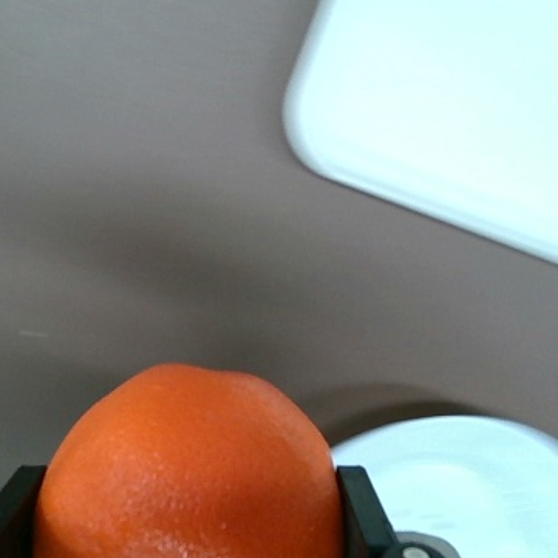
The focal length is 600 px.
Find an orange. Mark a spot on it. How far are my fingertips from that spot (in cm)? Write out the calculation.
Where the fingertips would meet: at (191, 488), depth ≈ 16.4 cm
Orange: at (187, 510), depth ≈ 11.8 cm
Ahead = object depth - fingertip depth = 11.8 - 16.4 = -4.6 cm
Right of the fingertips ≈ 0.2 cm
Down from the fingertips ≈ -1.3 cm
Distance = √(ahead² + right² + down²) = √((-4.6)² + 0.2² + (-1.3)²) = 4.8 cm
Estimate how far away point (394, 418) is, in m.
0.351
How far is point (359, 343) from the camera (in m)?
0.336
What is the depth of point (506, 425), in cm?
32.8
